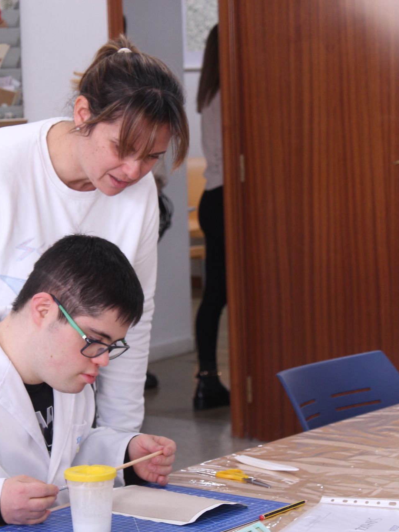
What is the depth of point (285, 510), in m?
3.377
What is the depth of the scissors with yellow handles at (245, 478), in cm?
385.1
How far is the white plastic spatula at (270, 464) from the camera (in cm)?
401.7
